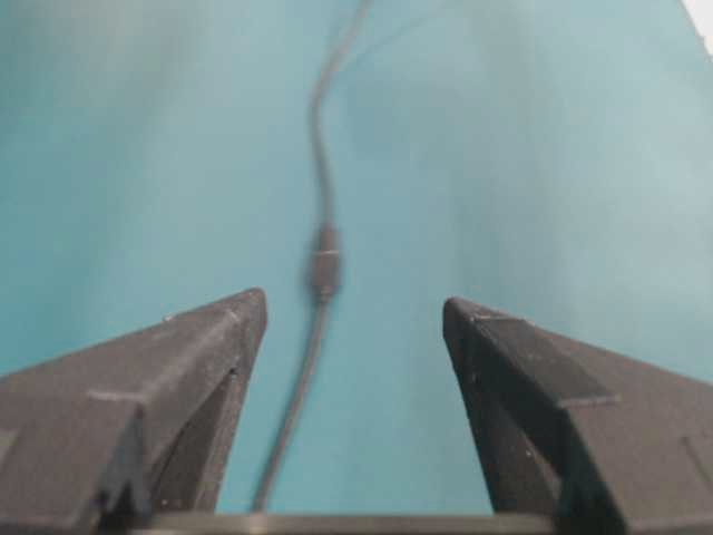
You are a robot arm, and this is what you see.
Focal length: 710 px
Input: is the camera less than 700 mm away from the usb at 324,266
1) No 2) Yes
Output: 2) Yes
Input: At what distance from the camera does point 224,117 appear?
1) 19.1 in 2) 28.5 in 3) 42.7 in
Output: 1) 19.1 in
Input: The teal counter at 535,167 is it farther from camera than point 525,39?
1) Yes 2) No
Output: 2) No
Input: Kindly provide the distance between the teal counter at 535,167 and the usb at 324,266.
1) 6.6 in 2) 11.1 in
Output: 1) 6.6 in
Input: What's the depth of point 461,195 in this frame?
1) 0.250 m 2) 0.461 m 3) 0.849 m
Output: 2) 0.461 m
